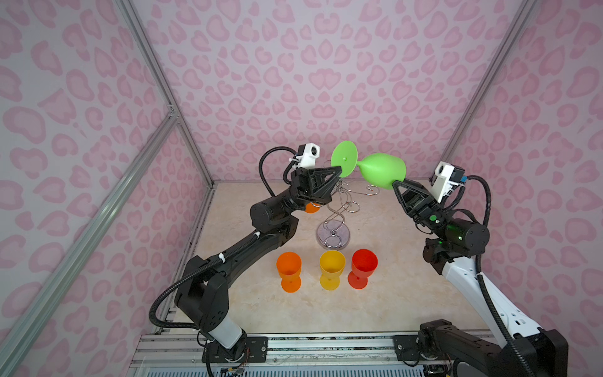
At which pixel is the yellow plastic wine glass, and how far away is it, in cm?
(332, 264), 83.0 cm
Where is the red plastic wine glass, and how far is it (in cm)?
(364, 261), 79.1 cm
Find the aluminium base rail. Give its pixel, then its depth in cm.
(338, 355), 73.9 cm
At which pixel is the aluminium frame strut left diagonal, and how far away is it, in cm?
(73, 260), 52.5 cm
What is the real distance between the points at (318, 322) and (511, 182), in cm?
82.4
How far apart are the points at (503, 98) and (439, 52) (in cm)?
27.8
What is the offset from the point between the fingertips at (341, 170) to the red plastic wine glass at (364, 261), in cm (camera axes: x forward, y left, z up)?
30.3, -11.8, -27.0
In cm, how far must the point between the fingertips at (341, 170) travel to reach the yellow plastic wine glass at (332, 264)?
44.8
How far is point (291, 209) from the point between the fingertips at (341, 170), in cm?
15.9
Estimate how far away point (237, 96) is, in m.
0.93
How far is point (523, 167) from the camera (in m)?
0.77
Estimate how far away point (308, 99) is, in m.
0.94
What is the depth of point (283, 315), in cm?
82.3
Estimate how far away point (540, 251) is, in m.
0.72
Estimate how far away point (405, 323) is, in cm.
79.8
